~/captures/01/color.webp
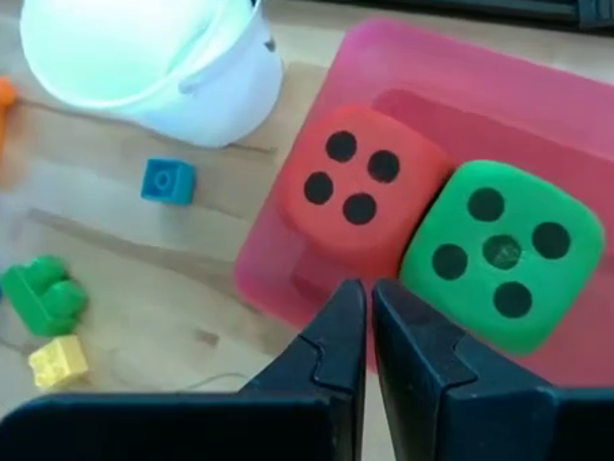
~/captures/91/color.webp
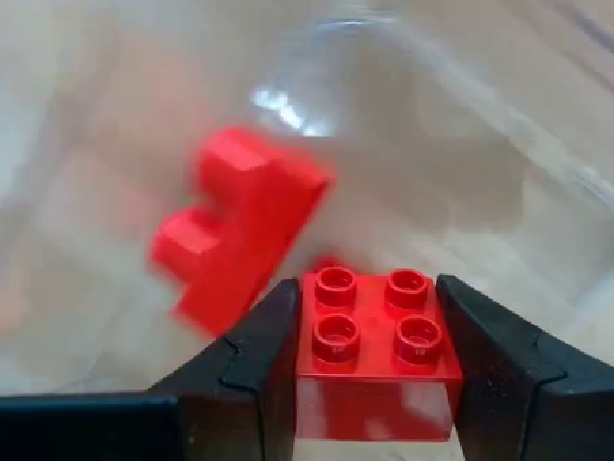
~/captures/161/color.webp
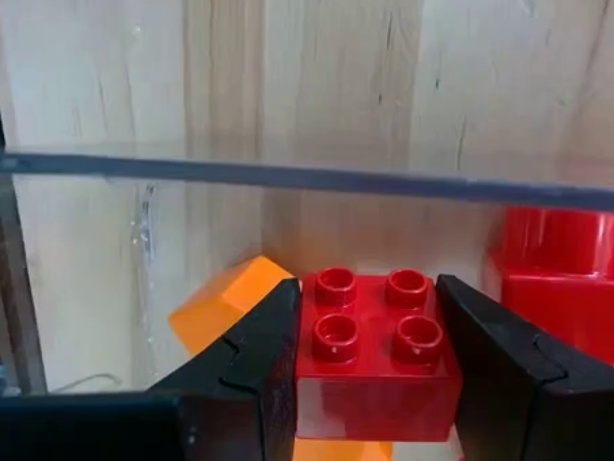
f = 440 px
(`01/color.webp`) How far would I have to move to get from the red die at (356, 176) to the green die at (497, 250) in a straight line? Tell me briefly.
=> Straight line: 80 mm.
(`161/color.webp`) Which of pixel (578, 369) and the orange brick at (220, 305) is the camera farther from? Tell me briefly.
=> the orange brick at (220, 305)
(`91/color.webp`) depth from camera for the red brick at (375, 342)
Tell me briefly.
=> 88 mm or so.
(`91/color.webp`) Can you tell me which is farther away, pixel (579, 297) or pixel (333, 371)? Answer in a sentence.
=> That's pixel (579, 297).
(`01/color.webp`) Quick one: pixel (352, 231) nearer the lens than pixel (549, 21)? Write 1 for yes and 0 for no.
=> 1
